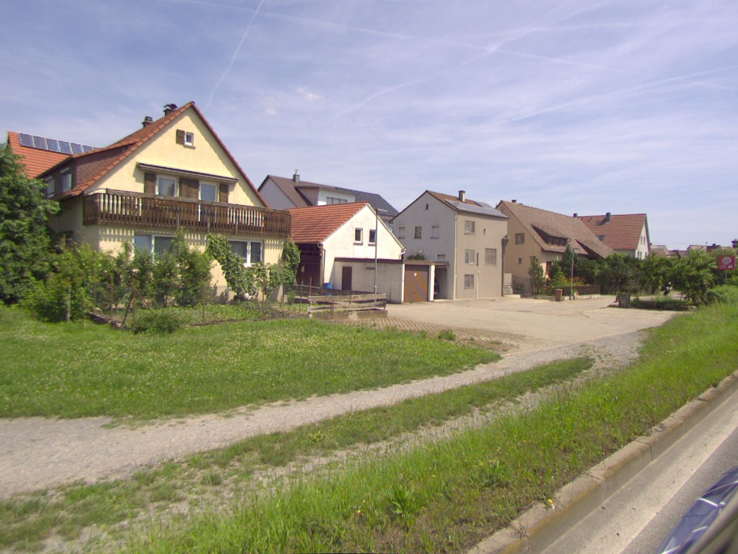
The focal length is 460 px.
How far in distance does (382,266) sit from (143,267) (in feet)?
47.8

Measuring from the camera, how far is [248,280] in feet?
68.4

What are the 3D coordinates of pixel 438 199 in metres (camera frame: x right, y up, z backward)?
(6.63, 7.16, -44.34)

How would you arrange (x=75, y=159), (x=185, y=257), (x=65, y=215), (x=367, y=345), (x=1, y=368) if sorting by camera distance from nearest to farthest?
(x=1, y=368) < (x=367, y=345) < (x=185, y=257) < (x=75, y=159) < (x=65, y=215)

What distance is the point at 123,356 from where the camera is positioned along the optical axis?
8.34 metres

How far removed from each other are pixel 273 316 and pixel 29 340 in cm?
675

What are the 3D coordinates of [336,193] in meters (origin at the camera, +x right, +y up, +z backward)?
(-3.31, 8.15, -46.43)

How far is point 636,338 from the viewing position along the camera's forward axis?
567 inches

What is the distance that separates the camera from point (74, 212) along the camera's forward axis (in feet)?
64.9

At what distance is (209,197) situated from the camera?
22869 mm

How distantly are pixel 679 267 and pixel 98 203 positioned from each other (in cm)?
3167

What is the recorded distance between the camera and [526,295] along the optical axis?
37.9m

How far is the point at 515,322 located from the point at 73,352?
1473cm

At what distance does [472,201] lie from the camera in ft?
162

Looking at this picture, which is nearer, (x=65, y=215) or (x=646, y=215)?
(x=65, y=215)

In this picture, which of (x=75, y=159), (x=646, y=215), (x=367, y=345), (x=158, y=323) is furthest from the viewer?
(x=646, y=215)

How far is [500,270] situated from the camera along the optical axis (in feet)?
140

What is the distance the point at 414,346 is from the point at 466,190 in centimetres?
4002

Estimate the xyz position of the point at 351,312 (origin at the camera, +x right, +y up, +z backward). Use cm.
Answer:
(-68, -127, -1714)

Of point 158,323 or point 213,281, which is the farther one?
point 213,281

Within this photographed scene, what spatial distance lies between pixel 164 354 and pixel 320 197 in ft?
123

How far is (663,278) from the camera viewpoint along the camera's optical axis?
29.5 metres

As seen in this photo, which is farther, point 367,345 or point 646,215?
point 646,215
